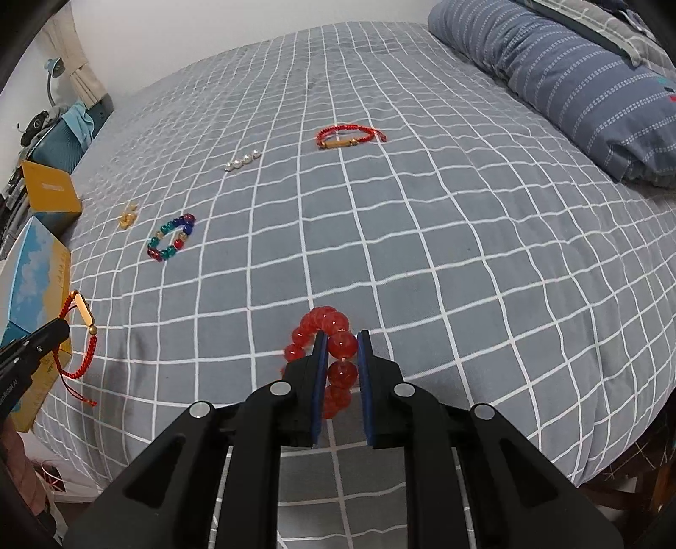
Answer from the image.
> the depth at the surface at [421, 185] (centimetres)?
23.5 cm
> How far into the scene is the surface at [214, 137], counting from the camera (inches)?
14.7 in
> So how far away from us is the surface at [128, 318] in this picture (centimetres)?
20.4 cm
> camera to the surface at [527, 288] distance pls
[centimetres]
17.2 cm
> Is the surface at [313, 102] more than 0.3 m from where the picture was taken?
yes
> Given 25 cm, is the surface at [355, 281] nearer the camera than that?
yes
